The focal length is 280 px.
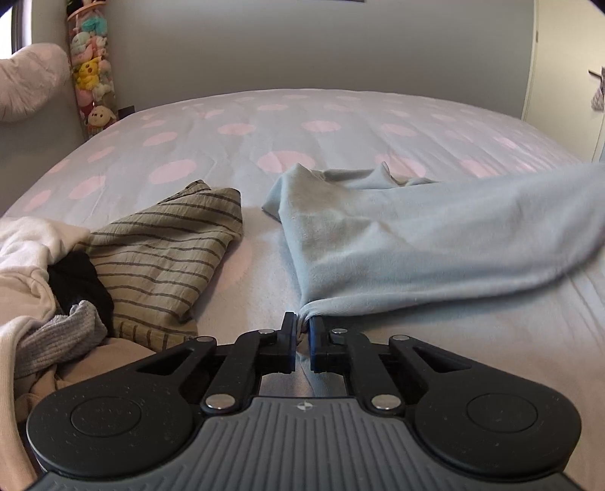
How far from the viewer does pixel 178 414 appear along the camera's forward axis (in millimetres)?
53

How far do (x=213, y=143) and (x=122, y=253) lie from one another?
0.278 metres

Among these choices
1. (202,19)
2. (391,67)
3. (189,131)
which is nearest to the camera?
(189,131)

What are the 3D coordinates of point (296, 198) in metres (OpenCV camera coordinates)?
(-0.005, -0.042, 0.223)

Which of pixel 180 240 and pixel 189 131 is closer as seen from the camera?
pixel 180 240

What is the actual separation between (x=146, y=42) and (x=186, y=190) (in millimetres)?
1727

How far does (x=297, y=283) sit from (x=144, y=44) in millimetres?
1885

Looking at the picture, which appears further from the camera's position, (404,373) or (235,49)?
(235,49)

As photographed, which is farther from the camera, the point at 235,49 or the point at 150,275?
the point at 235,49

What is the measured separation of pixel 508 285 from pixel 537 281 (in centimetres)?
4.1

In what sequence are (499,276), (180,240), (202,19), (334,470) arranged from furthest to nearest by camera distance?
(202,19) → (180,240) → (499,276) → (334,470)

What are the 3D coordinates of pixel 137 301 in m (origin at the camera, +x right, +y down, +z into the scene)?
(-0.107, 0.033, 0.158)

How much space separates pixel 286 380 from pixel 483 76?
229.6 centimetres

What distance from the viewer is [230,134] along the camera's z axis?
44.6 cm

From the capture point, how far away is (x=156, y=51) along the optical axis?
1.224 m

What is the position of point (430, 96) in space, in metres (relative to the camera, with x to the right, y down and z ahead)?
(0.865, -1.048, 1.561)

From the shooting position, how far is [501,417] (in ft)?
0.148

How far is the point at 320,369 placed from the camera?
97 millimetres

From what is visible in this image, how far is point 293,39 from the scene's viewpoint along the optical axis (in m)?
1.308

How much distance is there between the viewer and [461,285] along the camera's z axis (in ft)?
0.553

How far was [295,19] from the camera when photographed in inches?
48.42

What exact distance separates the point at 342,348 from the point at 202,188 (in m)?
0.232

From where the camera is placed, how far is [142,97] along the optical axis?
1405mm
